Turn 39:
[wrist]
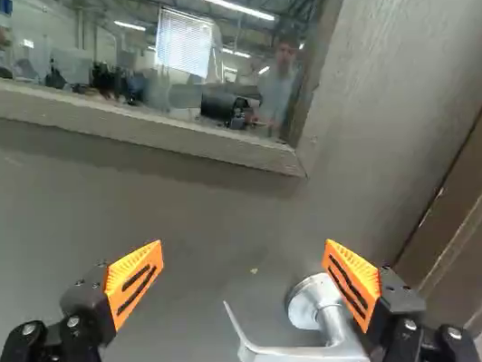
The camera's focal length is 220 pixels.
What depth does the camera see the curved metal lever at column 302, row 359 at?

18.1 centimeters.

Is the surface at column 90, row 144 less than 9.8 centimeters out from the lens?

No.

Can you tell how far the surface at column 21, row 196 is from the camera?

19.8 centimeters.

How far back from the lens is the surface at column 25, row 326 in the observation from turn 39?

9.4 centimeters.

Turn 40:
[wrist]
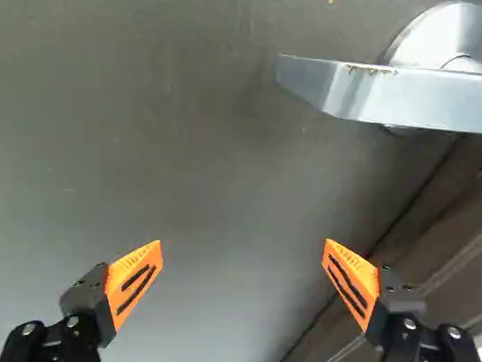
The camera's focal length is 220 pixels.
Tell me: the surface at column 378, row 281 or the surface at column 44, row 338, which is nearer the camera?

The surface at column 44, row 338.

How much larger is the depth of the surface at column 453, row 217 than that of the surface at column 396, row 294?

9.9 centimeters.

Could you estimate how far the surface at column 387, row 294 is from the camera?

11.4 centimeters.

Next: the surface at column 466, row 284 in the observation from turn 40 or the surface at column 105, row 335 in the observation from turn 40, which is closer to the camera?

The surface at column 105, row 335 in the observation from turn 40.

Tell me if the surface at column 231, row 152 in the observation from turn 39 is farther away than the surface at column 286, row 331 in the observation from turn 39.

No.

